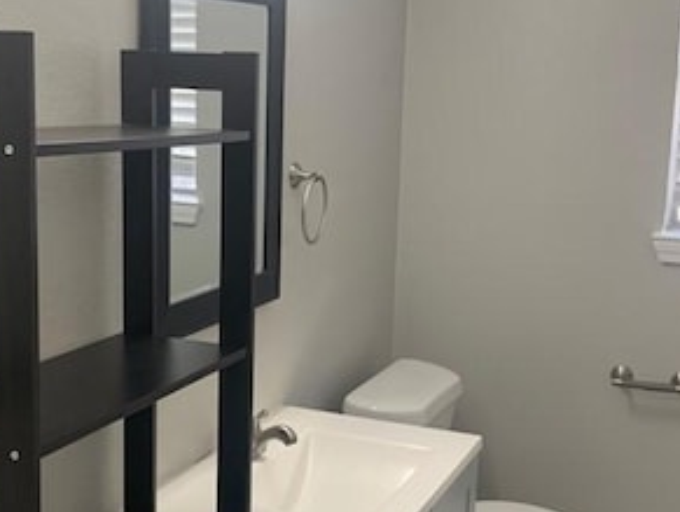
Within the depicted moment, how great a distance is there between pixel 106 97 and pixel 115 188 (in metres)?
0.16

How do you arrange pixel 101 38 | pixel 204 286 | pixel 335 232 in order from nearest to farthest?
pixel 101 38 < pixel 204 286 < pixel 335 232

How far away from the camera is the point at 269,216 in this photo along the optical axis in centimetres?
261

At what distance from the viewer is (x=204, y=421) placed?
2392 mm

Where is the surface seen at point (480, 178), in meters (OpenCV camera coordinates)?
(0.40, -0.22, 3.40)

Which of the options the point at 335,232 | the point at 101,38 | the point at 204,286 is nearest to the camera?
the point at 101,38

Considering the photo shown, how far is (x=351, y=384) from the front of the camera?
10.4 ft

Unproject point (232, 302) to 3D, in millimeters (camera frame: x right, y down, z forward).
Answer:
(-178, 77, 1916)

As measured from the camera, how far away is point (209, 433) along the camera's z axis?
95.3 inches

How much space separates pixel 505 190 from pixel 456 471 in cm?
118

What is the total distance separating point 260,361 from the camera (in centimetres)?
264

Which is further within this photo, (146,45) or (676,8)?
(676,8)

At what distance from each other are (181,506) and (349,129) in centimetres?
126

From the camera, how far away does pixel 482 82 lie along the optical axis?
3.36 meters

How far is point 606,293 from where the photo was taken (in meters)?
3.32

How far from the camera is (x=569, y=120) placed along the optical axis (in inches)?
129

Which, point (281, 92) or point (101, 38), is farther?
point (281, 92)

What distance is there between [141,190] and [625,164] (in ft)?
5.59

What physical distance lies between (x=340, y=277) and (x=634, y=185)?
0.86 m

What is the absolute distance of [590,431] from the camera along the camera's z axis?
11.1 feet

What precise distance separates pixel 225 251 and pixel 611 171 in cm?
166

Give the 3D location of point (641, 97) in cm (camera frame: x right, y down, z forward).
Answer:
(80, -42, 321)

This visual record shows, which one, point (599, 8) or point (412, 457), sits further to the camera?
point (599, 8)
